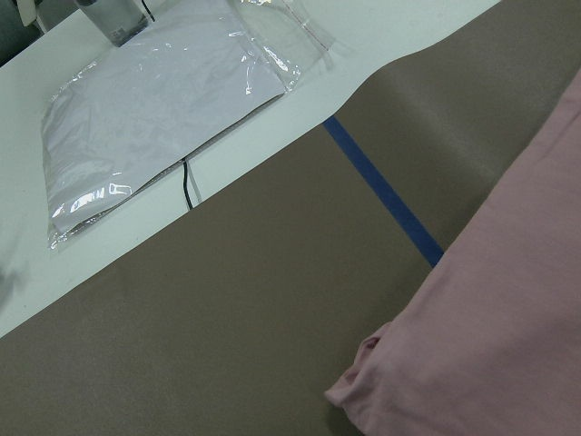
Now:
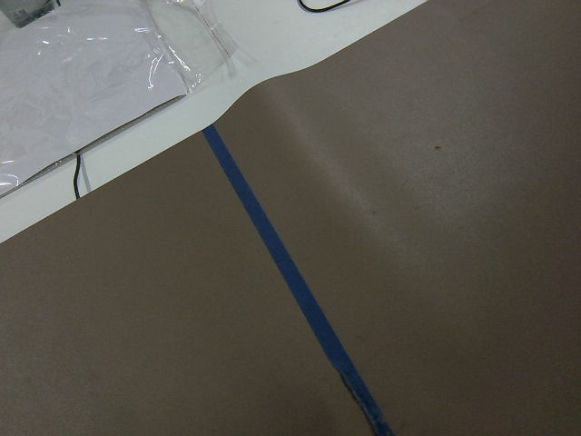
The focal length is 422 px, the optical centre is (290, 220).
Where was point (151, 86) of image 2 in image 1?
[249, 88]
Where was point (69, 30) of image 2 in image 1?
[164, 43]
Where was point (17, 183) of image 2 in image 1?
[131, 192]
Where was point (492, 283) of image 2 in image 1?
out of view
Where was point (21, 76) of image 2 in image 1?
[124, 92]
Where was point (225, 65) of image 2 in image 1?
[322, 60]
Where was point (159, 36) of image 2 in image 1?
[252, 39]
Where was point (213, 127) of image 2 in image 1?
[334, 118]
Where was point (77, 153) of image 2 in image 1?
[183, 161]
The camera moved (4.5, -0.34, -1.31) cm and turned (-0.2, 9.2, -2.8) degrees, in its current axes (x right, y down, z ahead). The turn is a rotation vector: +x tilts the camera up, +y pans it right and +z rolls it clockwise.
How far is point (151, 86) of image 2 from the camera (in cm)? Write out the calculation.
Match in image 1: (249, 88)
Lens distortion: small
Without the rotation = (249, 88) rotated by (0.2, -9.2, 2.8) degrees = (186, 79)
Disparity in x = 186 - 151 = 35 px
Pixels from centre = 186 - 290 = -104 px
Depth = (focal length * move right - pixels from centre * move ahead) / disparity = (422 * 4.5 - (-104) * (-1.31)) / 35 = (1899 - 136.24) / 35 = 1762.76 / 35 = 50.4 cm
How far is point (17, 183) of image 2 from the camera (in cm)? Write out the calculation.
Match in image 1: (131, 192)
Lens distortion: small
Without the rotation = (131, 192) rotated by (0.2, -9.2, 2.8) degrees = (50, 178)
Disparity in x = 50 - 17 = 33 px
Pixels from centre = 50 - 290 = -240 px
Depth = (focal length * move right - pixels from centre * move ahead) / disparity = (422 * 4.5 - (-240) * (-1.31)) / 33 = (1899 - 314.4) / 33 = 1584.6 / 33 = 48.0 cm
